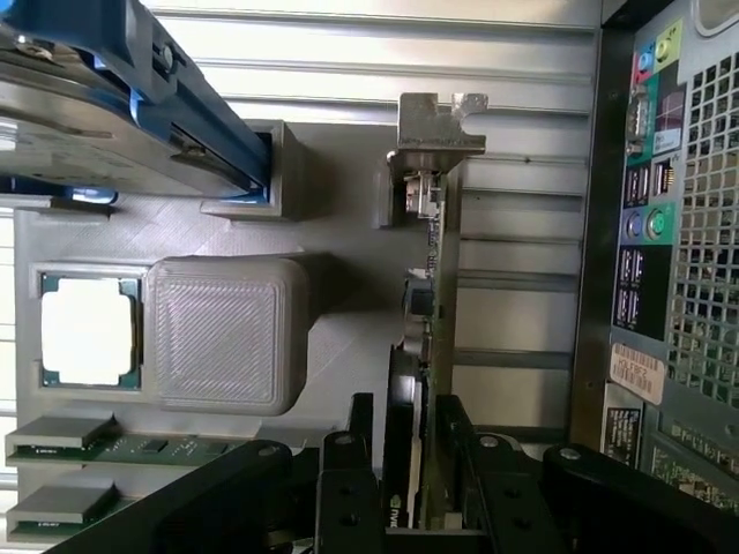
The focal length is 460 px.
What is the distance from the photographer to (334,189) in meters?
0.218

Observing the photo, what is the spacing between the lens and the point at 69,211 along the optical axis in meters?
0.201

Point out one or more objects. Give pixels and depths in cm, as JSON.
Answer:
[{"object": "memory sticks", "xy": [173, 451], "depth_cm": 21.3}, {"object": "gpu", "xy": [418, 313], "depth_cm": 15.2}, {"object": "processor chip", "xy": [88, 329], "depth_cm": 20.9}, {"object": "hard drive", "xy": [140, 81], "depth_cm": 8.3}, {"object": "metal end bracket", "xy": [439, 139], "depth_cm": 9.8}]

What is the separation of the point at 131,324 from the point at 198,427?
0.061 metres

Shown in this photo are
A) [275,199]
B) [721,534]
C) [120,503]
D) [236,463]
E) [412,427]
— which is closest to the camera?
[721,534]

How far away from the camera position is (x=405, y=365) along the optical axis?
0.151 metres

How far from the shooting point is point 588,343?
21.2cm

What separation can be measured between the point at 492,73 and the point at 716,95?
0.098 metres

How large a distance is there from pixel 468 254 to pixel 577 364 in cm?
7.3

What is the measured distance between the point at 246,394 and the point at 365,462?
0.032 metres

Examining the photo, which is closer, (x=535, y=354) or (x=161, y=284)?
(x=161, y=284)

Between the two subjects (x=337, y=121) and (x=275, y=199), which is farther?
(x=337, y=121)

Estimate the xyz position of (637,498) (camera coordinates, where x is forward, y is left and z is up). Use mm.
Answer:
(84, -50, -40)

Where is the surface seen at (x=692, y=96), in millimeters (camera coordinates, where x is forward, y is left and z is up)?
(163, -117, 68)

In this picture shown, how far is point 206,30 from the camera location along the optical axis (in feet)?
0.731

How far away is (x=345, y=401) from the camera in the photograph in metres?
0.225

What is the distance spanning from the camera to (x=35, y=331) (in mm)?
221

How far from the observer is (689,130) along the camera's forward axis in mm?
163
